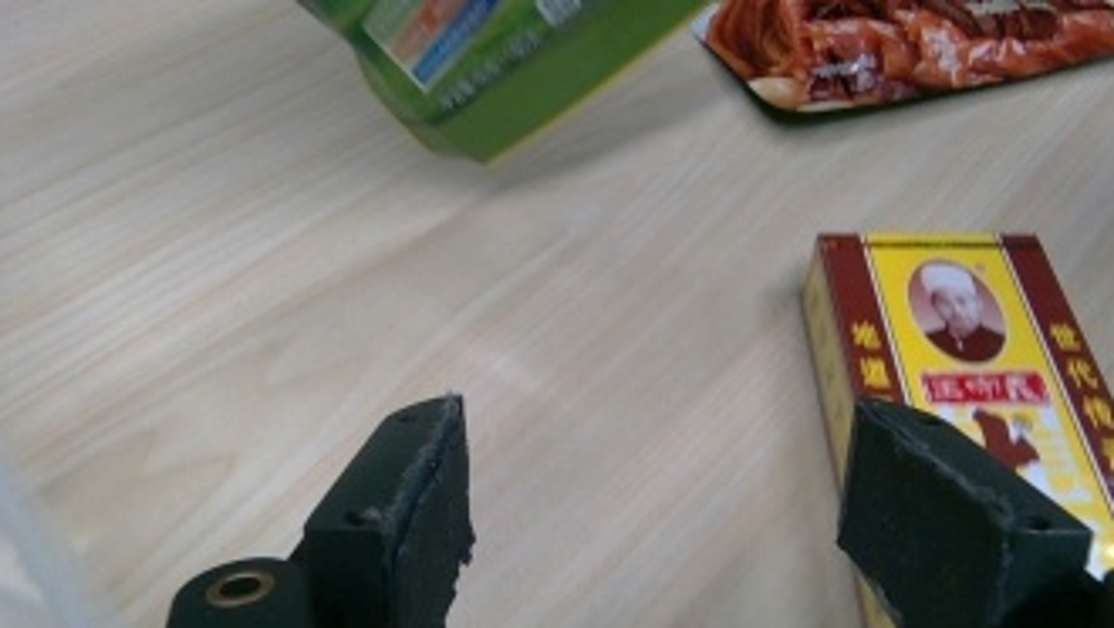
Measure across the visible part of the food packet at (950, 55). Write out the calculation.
Physical size ~ 15.0 cm
Endpoints: (717, 55), (1105, 55)
Size in pixels = 1105 - 717 = 388 px
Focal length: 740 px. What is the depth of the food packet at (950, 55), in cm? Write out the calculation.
Depth = focal length * physical size / size in pixels = 740 * 15.0 / 388 = 28.6 cm
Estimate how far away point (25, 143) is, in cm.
25.1
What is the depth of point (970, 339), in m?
0.172
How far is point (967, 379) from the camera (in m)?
0.165
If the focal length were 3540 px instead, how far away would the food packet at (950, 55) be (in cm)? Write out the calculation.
Depth = focal length * physical size / size in pixels = 3540 * 15.0 / 388 = 136.9 cm
